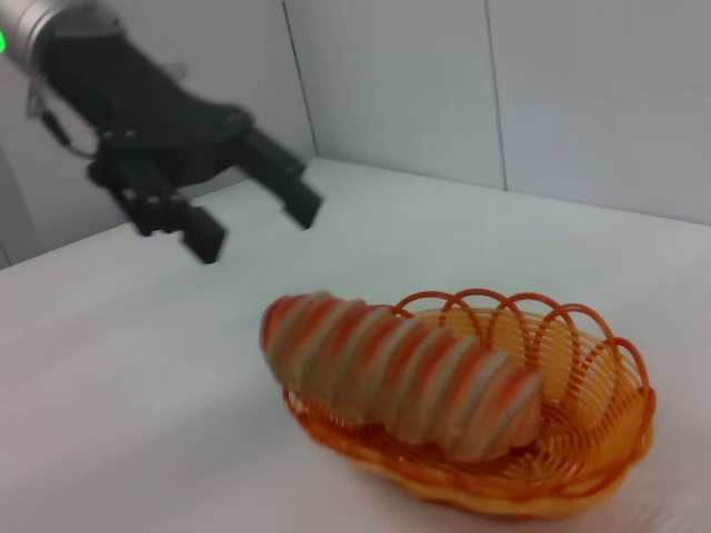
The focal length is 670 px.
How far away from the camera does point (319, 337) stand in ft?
1.135

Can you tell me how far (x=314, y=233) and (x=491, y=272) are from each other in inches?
9.43

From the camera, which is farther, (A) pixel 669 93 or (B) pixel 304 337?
(A) pixel 669 93

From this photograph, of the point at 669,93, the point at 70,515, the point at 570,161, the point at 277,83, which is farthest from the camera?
the point at 277,83

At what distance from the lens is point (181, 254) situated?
75.5cm

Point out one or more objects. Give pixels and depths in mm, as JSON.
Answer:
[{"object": "long bread", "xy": [400, 372], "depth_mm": 327}, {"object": "basket", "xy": [606, 360], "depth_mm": 335}]

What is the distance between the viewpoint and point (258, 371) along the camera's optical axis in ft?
1.574

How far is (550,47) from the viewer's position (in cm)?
58.4

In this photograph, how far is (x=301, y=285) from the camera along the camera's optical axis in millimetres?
603

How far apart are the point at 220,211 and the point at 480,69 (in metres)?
0.394

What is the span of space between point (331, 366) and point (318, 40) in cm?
65.6

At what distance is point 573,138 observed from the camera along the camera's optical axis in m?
0.607

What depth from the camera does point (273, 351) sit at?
0.358m

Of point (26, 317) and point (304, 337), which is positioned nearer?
point (304, 337)

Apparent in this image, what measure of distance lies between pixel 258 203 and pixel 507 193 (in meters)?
0.336

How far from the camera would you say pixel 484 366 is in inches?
12.58

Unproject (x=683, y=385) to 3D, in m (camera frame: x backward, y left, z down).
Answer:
(-0.368, -0.174, 0.064)

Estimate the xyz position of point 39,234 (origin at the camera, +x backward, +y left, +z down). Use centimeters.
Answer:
(-89.1, 42.4, -4.4)
